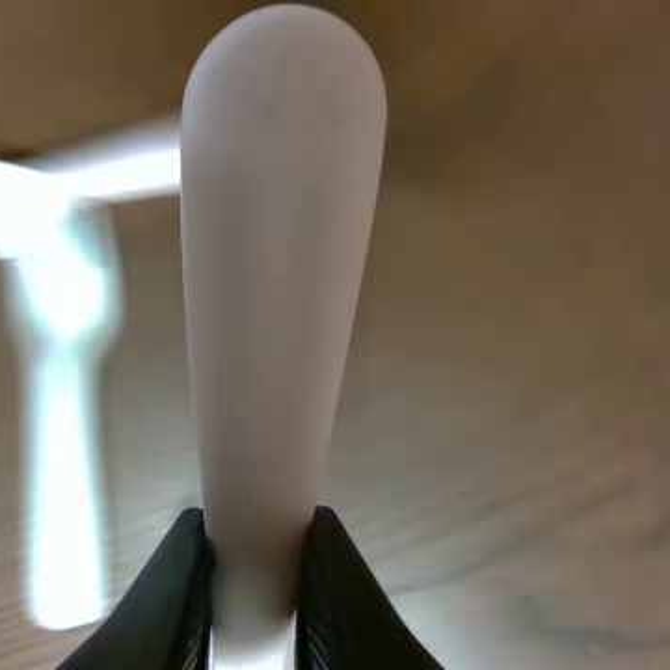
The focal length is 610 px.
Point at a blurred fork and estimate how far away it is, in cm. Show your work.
Location: (62, 428)
Opposite edges: (13, 164), (74, 626)
Size in the image = sqrt((74 - 13)^2 + (626 - 164)^2) = 466 px
True size: about 17.3 cm
Distance = focal length * true size / size in the image = 610 * 17.3 / 466 = 22.6 cm
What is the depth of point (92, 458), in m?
0.221
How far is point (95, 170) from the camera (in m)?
0.204
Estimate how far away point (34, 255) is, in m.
0.210
